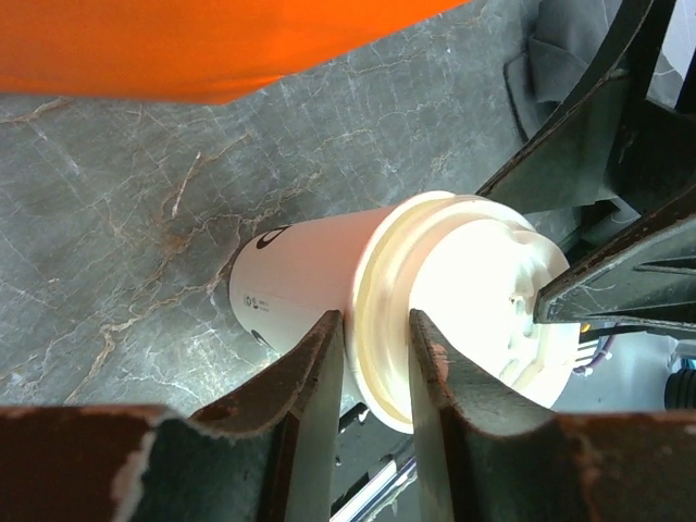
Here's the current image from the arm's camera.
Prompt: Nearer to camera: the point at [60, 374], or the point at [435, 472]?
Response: The point at [435, 472].

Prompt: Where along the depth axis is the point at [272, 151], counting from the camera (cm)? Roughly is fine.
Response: 25 centimetres.

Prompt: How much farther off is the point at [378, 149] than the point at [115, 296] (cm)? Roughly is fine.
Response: 9 centimetres.

